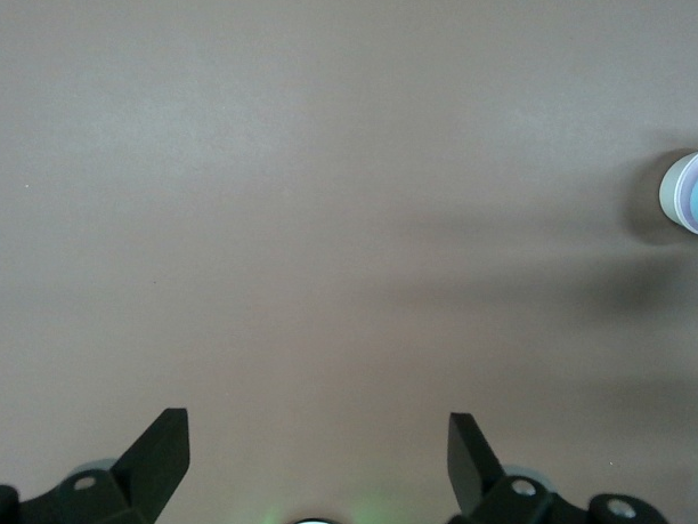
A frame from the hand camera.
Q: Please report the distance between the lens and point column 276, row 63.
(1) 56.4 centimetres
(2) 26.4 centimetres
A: 1
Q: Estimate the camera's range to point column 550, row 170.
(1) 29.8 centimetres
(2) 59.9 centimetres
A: 2
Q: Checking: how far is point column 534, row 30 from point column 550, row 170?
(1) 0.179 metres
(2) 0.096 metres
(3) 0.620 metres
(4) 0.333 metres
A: 1
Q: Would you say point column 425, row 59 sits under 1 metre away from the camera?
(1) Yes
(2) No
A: 1
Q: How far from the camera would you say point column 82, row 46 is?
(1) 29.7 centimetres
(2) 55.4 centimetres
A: 2
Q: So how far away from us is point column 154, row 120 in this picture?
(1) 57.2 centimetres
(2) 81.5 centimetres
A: 1
